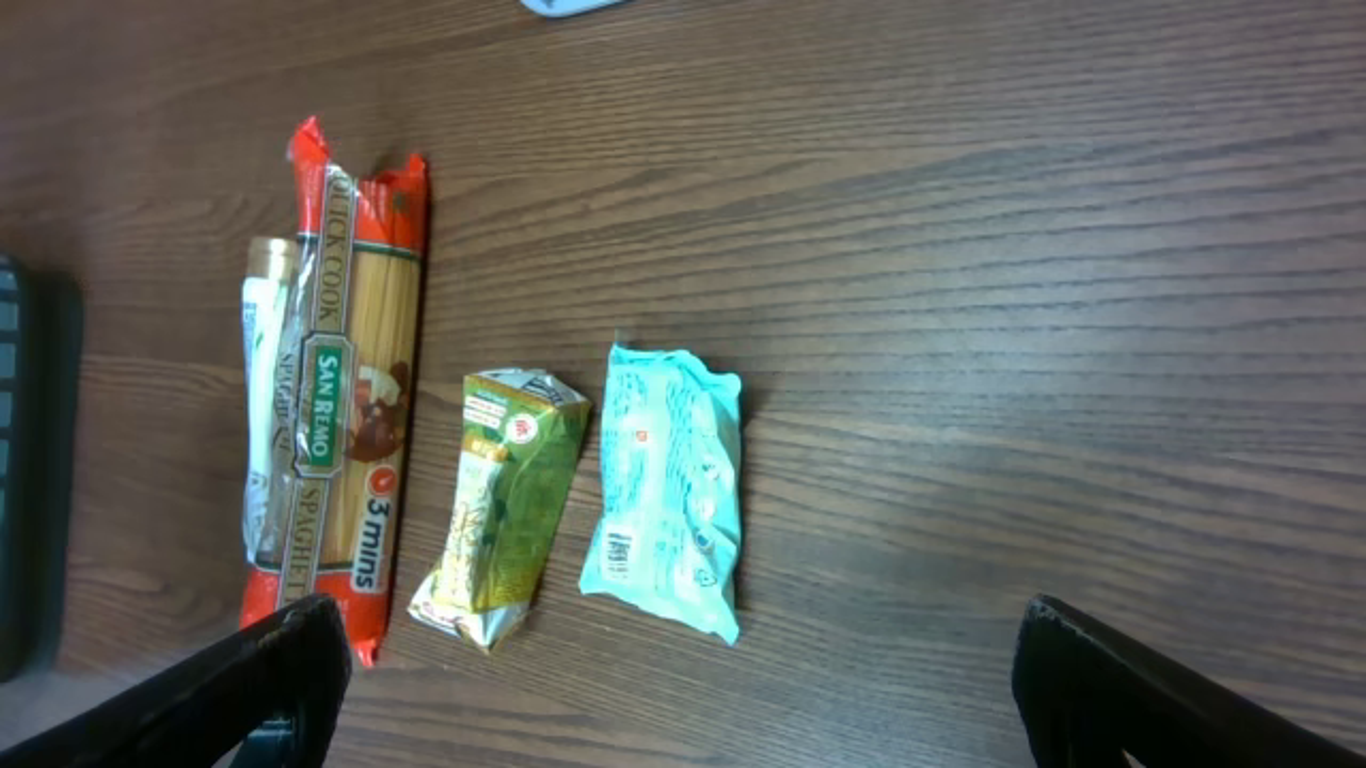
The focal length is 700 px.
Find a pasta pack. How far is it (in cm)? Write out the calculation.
Position in the image: (329, 289)
Endpoints: (247, 384), (411, 396)
Span in pixels = sqrt((411 - 247)**2 + (396 - 384)**2) = 164 px
Real span ~ 9.7 cm
Depth = focal length * real span / span in pixels = 700 * 9.7 / 164 = 41.4 cm
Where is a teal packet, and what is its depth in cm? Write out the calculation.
Position in the image: (666, 536)
Endpoints: (658, 614), (677, 352)
Span in pixels = sqrt((677 - 658)**2 + (614 - 352)**2) = 263 px
Real span ~ 12.3 cm
Depth = focal length * real span / span in pixels = 700 * 12.3 / 263 = 32.7 cm
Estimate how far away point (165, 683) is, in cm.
6.8
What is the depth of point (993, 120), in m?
0.293
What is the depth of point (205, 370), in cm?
49.9
